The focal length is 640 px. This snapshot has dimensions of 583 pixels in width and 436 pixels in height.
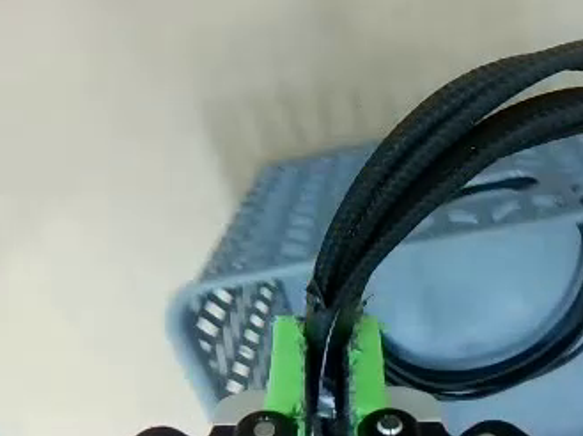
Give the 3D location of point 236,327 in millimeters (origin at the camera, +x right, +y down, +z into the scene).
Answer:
(-26, 52, 299)

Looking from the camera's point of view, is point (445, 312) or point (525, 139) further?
point (445, 312)

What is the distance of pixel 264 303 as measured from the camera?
0.342 metres

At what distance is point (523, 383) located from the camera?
1.321ft

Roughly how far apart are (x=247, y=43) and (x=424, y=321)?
0.645ft

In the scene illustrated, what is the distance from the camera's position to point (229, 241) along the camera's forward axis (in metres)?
0.273

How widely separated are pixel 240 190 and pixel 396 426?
260 millimetres

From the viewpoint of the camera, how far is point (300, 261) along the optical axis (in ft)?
0.753

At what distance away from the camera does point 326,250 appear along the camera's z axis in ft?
0.446

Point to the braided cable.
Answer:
(548, 94)

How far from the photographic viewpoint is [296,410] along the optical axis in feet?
0.382

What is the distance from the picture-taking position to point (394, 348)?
15.65 inches

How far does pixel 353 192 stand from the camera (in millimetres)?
132

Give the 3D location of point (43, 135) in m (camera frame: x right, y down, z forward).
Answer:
(-0.146, -0.047, 0.355)

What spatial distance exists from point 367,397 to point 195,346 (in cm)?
14.9

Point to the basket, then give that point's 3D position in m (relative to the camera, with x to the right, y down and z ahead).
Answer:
(233,280), at (-0.021, 0.023, 0.231)

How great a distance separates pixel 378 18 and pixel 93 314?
0.268 m

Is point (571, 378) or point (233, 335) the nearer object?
point (233, 335)

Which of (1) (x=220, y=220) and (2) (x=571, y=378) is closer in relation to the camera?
(1) (x=220, y=220)
